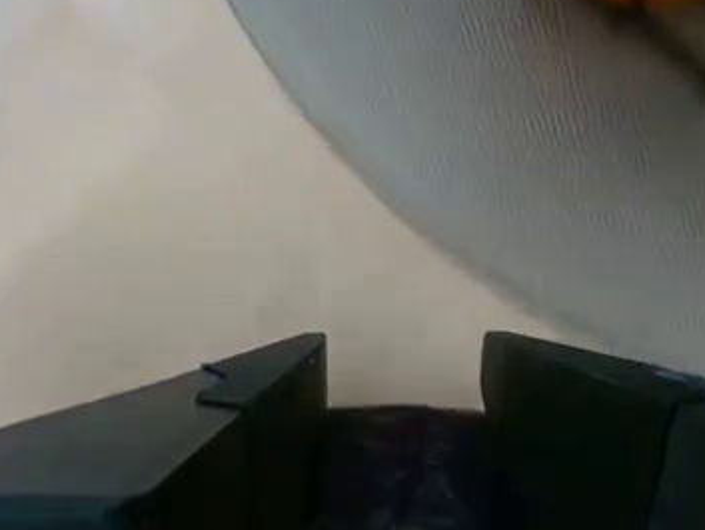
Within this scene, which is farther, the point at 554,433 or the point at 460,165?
the point at 460,165

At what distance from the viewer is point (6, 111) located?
0.160m

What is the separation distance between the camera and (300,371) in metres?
0.084

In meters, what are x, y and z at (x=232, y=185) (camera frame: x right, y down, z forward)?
(-0.030, -0.020, 0.162)

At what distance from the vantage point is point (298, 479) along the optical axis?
84 mm

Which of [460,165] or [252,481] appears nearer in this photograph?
[252,481]

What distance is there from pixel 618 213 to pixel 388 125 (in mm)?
62

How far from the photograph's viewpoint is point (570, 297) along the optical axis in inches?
6.39

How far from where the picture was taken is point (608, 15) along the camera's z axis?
17.4cm

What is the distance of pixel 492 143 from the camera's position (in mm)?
168

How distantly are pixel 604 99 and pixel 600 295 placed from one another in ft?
0.171

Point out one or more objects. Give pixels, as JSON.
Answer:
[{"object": "purple eggplant", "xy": [404, 489]}]

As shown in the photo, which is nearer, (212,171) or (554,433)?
(554,433)

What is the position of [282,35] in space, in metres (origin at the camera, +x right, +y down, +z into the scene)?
(-0.019, -0.062, 0.172)

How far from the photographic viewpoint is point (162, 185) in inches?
6.28

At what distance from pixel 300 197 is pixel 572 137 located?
72mm

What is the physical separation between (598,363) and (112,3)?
155 mm

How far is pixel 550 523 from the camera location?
0.087 m
